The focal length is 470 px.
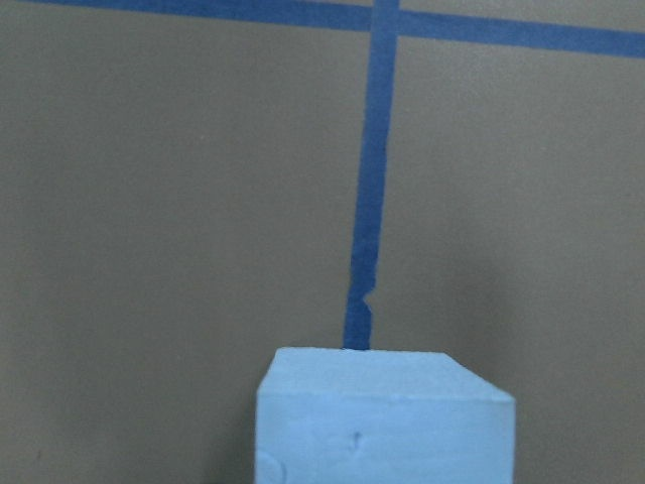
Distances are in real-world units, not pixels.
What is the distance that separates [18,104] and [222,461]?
0.483ft

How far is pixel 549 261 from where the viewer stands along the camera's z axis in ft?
0.549

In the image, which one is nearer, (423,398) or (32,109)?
(423,398)

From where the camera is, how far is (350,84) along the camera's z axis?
0.170m

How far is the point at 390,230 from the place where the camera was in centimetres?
16.7

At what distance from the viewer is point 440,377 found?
0.416ft

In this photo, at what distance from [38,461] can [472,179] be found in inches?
7.19

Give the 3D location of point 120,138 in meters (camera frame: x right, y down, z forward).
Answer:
(-0.073, -0.037, 0.168)

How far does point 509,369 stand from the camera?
0.165 m

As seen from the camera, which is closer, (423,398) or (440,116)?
(423,398)

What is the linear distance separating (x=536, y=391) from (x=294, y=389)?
0.102 m

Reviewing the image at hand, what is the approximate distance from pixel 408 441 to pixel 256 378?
0.240 feet

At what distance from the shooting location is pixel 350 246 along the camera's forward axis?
0.167 metres

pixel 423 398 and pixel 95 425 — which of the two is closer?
pixel 423 398

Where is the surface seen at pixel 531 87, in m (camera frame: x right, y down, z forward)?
(0.077, -0.056, 0.171)

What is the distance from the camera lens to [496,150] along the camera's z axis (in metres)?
0.169

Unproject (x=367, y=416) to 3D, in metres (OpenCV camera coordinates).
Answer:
(0.010, 0.040, 0.104)

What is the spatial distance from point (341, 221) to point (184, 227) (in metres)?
0.056

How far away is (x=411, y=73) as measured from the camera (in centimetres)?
17.1

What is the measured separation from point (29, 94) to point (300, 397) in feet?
0.488

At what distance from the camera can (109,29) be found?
0.556 ft
